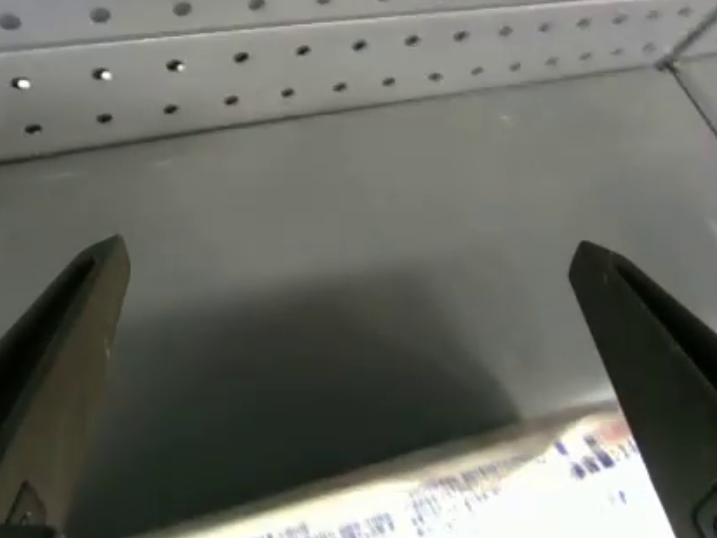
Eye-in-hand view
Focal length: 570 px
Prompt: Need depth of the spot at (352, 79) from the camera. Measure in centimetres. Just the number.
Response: 26.3

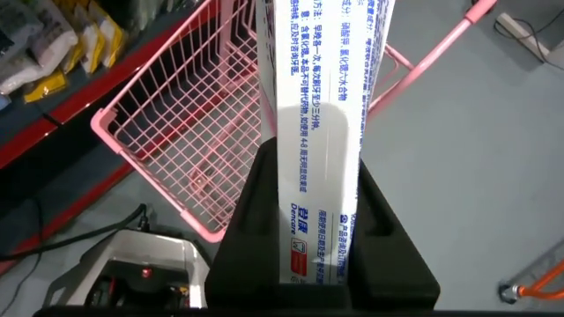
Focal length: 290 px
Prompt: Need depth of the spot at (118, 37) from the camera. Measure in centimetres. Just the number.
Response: 73.4

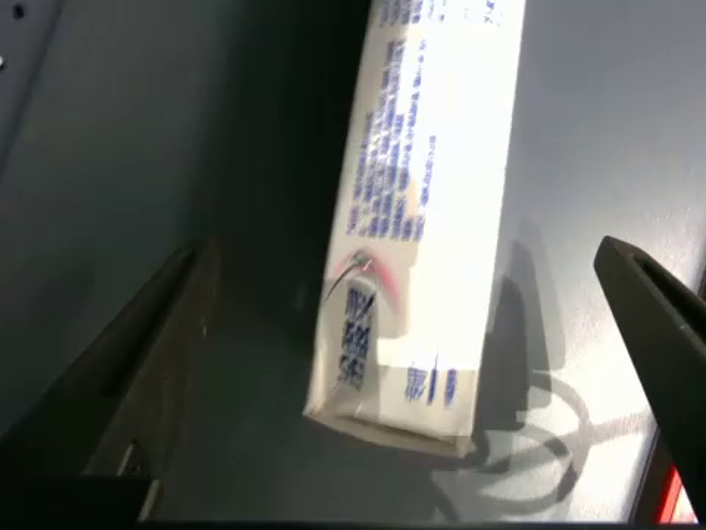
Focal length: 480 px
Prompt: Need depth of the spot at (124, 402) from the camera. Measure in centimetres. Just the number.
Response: 7.8

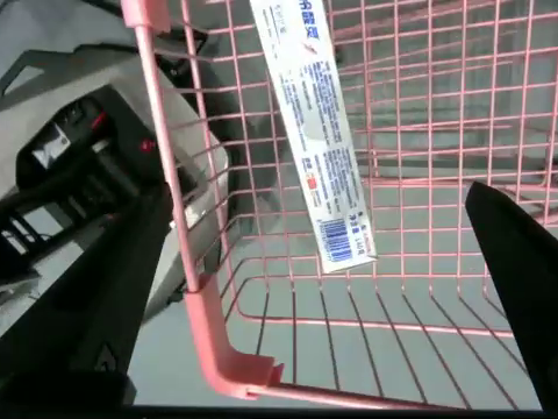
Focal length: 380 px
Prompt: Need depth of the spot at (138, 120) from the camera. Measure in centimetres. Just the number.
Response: 71.7

